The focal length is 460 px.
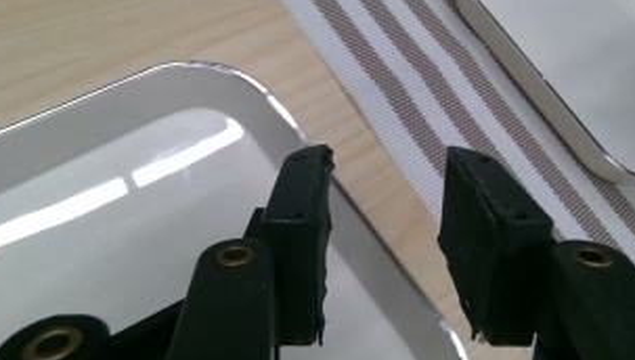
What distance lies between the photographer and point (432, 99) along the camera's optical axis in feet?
0.670

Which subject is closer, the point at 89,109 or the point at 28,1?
the point at 89,109

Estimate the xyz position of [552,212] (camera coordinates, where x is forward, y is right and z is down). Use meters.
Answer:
(0.193, 0.103, 0.014)

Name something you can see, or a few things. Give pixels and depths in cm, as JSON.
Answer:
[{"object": "shallow rectangular tray", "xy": [95, 216], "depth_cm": 15.3}]

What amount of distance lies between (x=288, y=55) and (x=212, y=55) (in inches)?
1.25

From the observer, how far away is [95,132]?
0.156 meters

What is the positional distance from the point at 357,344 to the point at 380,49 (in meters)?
0.130

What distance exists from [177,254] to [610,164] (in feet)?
0.601

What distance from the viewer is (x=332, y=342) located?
0.500 ft

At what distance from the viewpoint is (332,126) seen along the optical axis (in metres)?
0.189

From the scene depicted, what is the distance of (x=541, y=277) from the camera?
71mm

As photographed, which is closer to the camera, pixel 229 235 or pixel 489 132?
pixel 229 235

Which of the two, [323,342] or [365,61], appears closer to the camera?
[323,342]

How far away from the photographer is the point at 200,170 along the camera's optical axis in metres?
0.165

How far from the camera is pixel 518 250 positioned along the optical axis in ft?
0.233

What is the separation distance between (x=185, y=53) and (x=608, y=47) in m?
0.229

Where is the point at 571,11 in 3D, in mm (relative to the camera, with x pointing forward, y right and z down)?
(251, 148, -99)

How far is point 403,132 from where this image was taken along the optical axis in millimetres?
194
